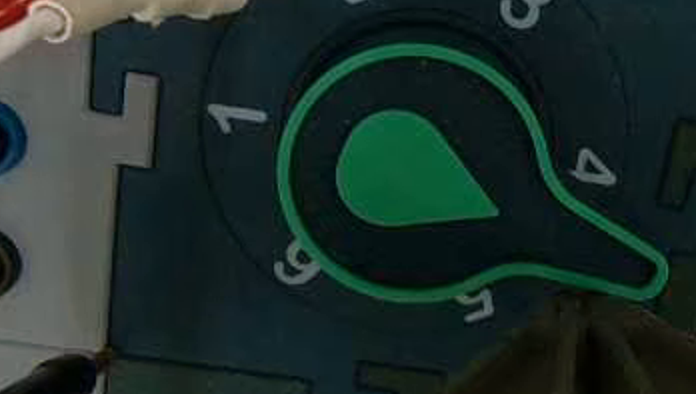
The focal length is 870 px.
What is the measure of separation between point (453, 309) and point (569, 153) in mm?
37

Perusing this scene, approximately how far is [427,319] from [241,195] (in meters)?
0.040

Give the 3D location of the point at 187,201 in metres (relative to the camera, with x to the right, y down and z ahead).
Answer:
(-0.027, 0.001, 0.159)

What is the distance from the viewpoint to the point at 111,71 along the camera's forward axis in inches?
5.99

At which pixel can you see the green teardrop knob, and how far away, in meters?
(417, 175), 0.133 meters

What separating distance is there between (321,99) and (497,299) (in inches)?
2.12

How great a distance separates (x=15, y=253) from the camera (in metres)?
0.165

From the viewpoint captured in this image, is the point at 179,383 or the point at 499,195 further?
the point at 179,383

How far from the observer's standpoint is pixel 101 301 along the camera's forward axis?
0.550 feet

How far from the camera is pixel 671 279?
15.5 centimetres

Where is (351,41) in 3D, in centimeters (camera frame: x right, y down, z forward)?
(0.1, -2.6, 14.5)

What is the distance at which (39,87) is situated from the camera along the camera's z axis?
0.154 m

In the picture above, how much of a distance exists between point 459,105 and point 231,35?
0.041 meters

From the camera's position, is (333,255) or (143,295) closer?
(333,255)

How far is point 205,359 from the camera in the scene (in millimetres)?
170

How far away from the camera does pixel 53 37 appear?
0.344ft

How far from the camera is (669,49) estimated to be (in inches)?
5.55
